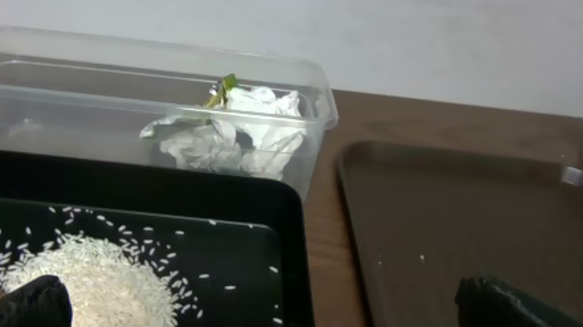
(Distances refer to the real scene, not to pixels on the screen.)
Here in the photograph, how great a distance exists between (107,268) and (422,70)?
0.499 m

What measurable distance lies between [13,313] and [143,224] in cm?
26.8

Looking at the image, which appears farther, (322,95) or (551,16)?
(551,16)

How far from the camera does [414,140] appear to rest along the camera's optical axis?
53.1cm

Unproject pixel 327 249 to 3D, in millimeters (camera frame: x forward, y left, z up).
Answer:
(352, -28, -69)

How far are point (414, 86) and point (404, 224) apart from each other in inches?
11.97

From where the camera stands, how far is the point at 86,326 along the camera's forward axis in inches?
9.97

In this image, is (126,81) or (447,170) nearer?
(126,81)

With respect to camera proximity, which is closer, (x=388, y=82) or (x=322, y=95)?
(x=322, y=95)

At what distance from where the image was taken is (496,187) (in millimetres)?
470

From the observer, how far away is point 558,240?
0.408 meters

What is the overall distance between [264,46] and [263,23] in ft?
0.108

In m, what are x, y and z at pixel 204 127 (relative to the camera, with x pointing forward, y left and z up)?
(0.315, 0.065, 0.027)

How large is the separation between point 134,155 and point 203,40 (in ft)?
0.969

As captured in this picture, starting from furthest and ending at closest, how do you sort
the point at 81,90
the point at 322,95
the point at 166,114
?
the point at 81,90
the point at 322,95
the point at 166,114

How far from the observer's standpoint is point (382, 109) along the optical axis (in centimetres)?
59.6

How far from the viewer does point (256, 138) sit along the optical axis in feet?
1.065

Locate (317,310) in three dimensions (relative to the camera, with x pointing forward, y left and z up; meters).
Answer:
(0.301, -0.017, -0.101)

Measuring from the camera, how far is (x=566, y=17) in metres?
0.598

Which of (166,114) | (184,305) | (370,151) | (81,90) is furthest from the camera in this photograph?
(370,151)

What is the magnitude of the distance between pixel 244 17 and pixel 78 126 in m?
0.318

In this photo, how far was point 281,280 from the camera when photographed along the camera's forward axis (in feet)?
1.031

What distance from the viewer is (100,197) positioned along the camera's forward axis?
0.338m
